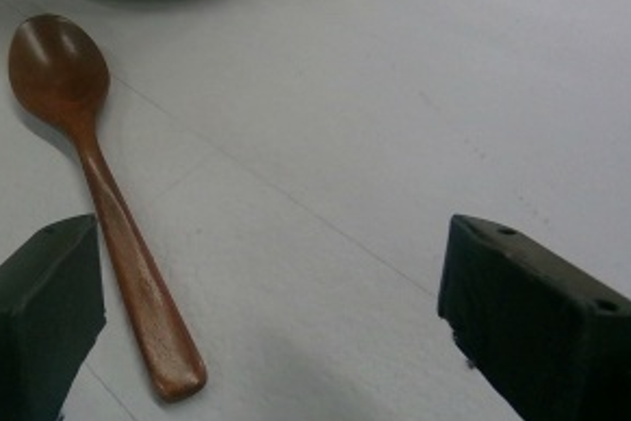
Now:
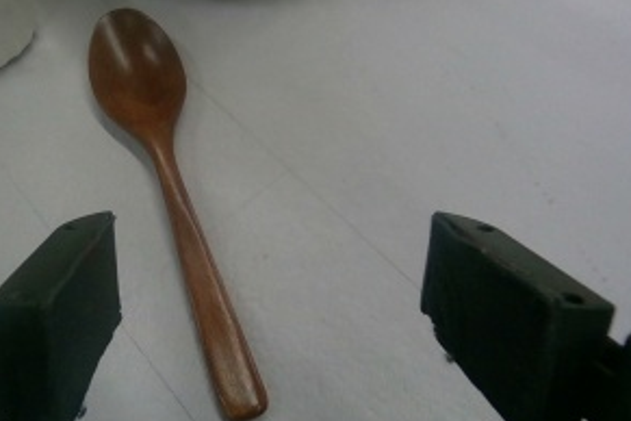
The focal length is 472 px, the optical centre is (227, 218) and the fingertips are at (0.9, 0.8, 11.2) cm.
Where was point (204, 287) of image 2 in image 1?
[133, 267]
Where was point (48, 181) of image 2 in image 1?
out of view
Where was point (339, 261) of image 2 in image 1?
[277, 229]
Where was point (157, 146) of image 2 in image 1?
[81, 138]
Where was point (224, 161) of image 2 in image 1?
[151, 146]
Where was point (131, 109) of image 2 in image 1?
[54, 106]
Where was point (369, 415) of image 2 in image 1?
[323, 380]
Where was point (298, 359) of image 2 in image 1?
[239, 329]
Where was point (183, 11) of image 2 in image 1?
[107, 22]
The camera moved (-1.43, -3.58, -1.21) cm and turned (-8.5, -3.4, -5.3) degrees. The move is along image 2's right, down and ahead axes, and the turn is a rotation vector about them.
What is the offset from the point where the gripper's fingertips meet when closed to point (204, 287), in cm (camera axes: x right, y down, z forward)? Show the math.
In image 1: (133, 267)
Lens distortion: small
Corrected for the turn = (133, 267) rotated by (8.5, 3.4, 5.3) degrees = (161, 189)
Parallax in y = 189 - 287 = -98 px
Pixels from centre = 189 - 218 = -29 px
Depth = (focal length * move down - pixels from centre * move ahead) / parallax = (472 * (-3.58) - (-29) * (-1.21)) / (-98) = (-1689.76 - 35.09) / (-98) = -1724.85 / (-98) = 17.6 cm
Right of the camera = (x - centre x) * depth / focal length = (204 - 227) * 17.6 / 472 = -0.9 cm
Down from the camera = (y - centre y) * depth / focal length = (287 - 218) * 17.6 / 472 = 2.6 cm
Offset = (right, down, depth) - fingertips = (-0.9, 2.6, 17.6) - (0.9, 0.8, 11.2) = (-1.8, 1.8, 6.4) cm
Is that point where the fingertips would close? no
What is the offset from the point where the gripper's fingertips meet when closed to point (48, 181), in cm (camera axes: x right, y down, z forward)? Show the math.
In image 1: out of view, so can't triangulate
Estimated depth ~ 19.7 cm
Right of the camera = (x - centre x) * depth / focal length = (48 - 227) * 19.7 / 472 = -7.5 cm
Down from the camera = (y - centre y) * depth / focal length = (181 - 218) * 19.7 / 472 = -1.5 cm
Offset = (right, down, depth) - fingertips = (-7.5, -1.5, 19.7) - (0.9, 0.8, 11.2) = (-8.4, -2.3, 8.5) cm
Is that point where the fingertips would close? no
